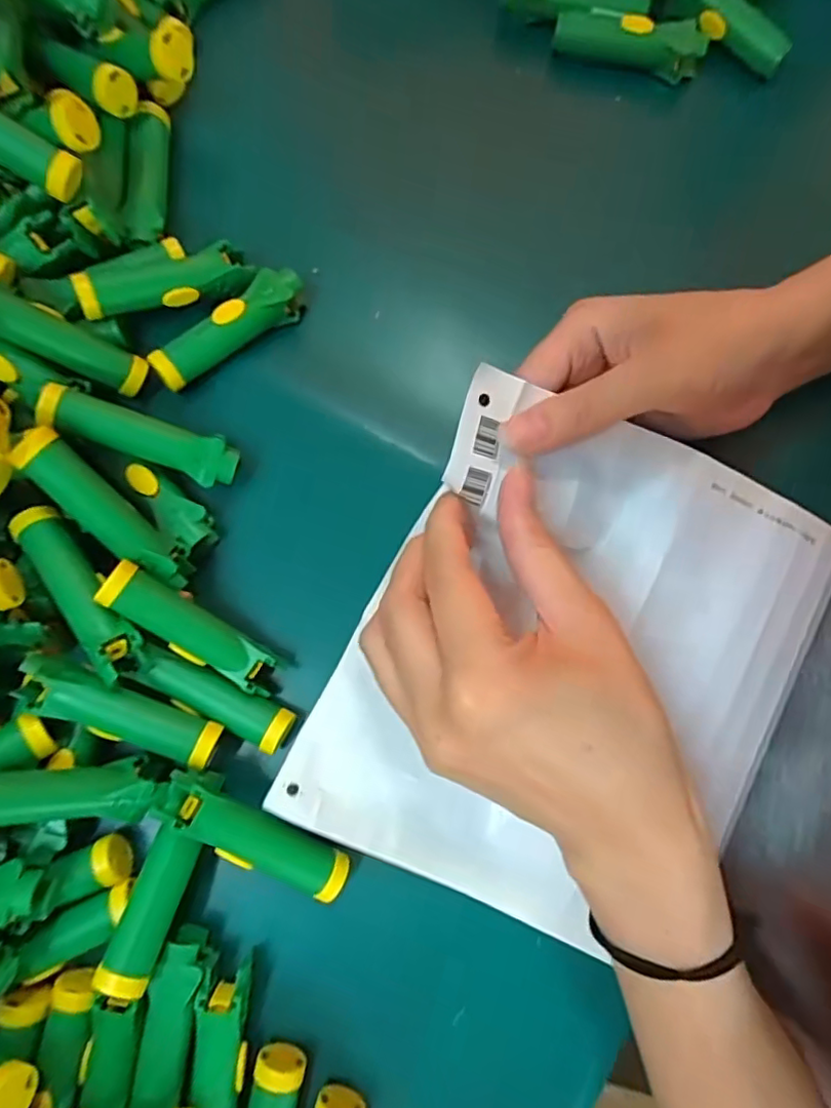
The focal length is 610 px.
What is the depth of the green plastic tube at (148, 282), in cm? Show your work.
Opposite edges: (76, 303), (247, 268)
Physical size: about 8.2 cm
Size in pixels = sqrt((247 - 76)^2 + (303 - 268)^2) = 175 px
Distance = focal length * physical size / size in pixels = 610 * 8.2 / 175 = 28.6 cm
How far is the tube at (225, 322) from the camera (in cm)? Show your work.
Opposite edges: (163, 383), (300, 279)
Physical size: about 8.2 cm
Size in pixels = sqrt((300 - 163)^2 + (383 - 279)^2) = 172 px
Distance = focal length * physical size / size in pixels = 610 * 8.2 / 172 = 29.1 cm
